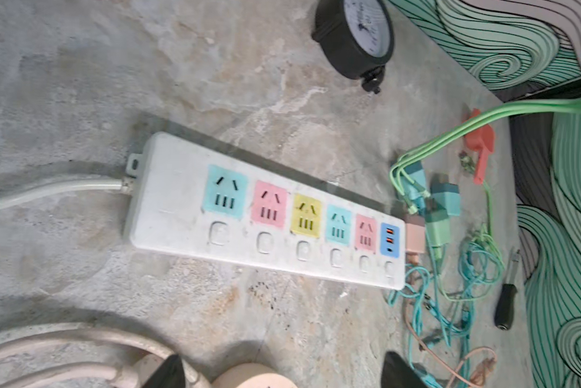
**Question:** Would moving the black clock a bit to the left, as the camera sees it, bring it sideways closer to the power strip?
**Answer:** yes

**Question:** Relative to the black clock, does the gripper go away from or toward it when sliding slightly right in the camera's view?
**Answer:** toward

